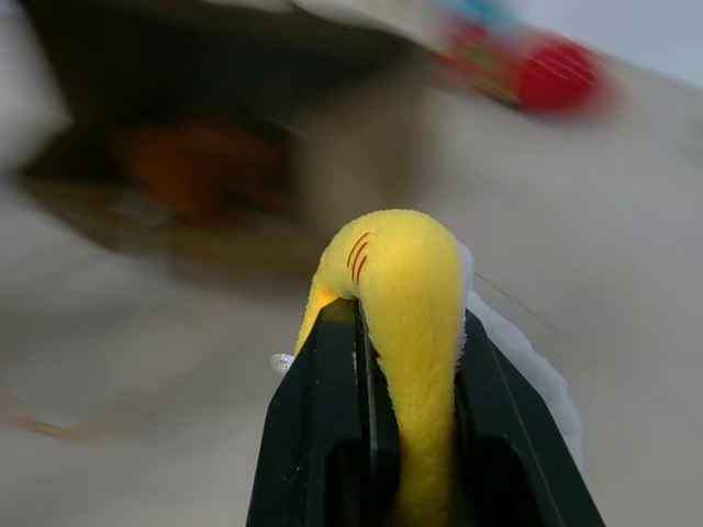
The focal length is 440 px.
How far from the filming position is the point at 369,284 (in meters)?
0.07

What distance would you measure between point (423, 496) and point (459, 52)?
1.408ft

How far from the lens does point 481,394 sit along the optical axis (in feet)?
0.20

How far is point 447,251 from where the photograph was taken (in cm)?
6.8

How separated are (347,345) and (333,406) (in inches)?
0.52

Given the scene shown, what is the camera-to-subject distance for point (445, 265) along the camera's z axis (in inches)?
2.59

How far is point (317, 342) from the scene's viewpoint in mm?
70

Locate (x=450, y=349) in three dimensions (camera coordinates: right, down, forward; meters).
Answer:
(0.015, 0.013, 0.063)

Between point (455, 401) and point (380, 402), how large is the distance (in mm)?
11

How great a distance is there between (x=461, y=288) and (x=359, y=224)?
23 mm

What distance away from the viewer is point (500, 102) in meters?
0.40

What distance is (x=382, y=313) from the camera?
0.06m

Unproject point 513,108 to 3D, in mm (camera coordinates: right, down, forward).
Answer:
(154, -143, 395)

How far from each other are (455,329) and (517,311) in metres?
0.21

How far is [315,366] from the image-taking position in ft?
0.21

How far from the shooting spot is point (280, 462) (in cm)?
5.4

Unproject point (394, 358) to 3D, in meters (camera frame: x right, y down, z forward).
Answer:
(0.007, 0.014, 0.062)
